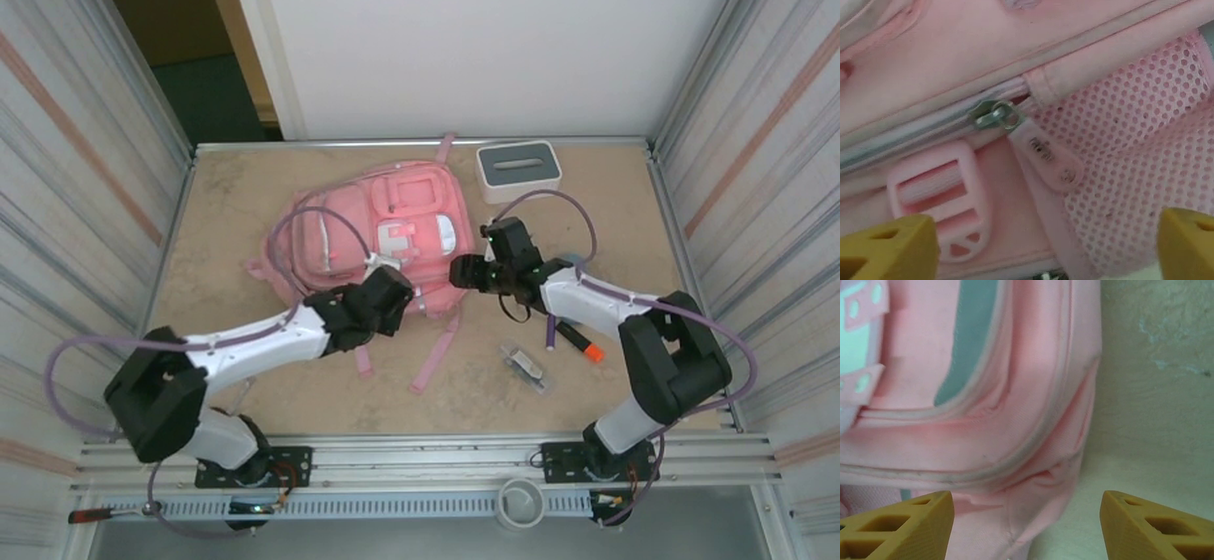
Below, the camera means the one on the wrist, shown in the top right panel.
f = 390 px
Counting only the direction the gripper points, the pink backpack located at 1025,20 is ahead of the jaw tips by 0.057 metres.
